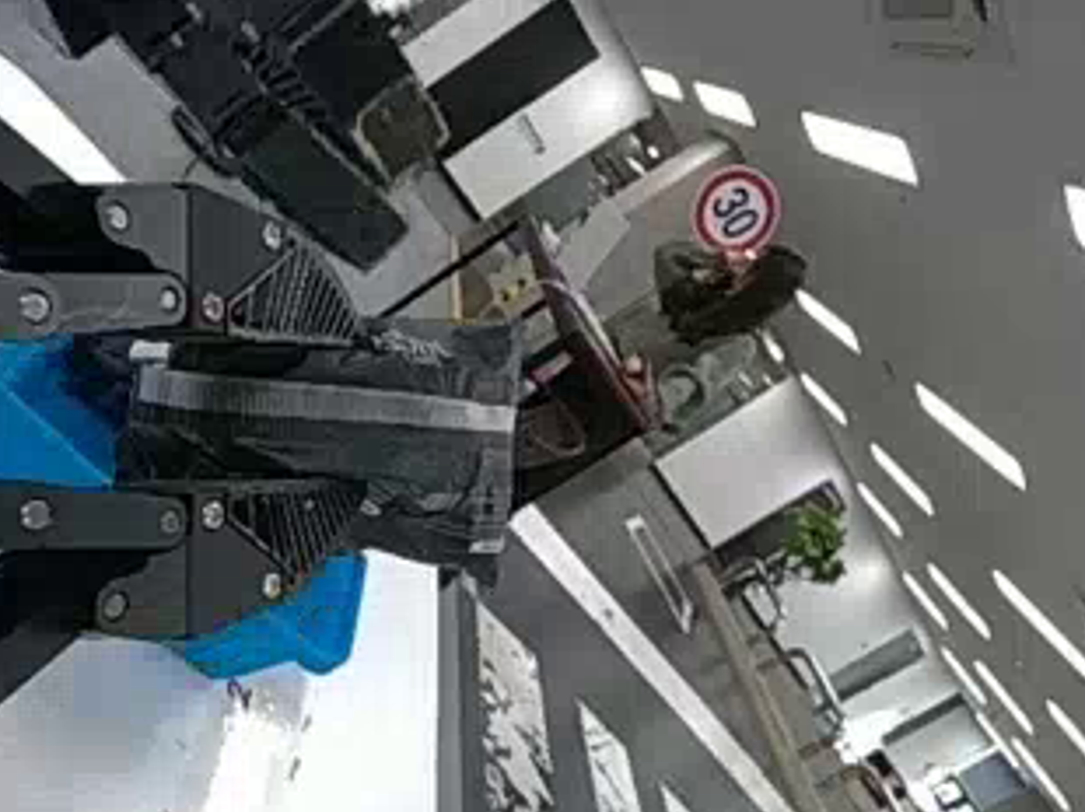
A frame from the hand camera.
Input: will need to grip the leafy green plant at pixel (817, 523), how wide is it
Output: My estimate is 0.55 metres.
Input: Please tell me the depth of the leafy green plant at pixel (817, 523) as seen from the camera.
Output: I'd estimate 7.49 metres.
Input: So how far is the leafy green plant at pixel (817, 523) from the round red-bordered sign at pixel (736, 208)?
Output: About 4.62 metres.
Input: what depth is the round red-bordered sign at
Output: I'd estimate 3.65 metres.
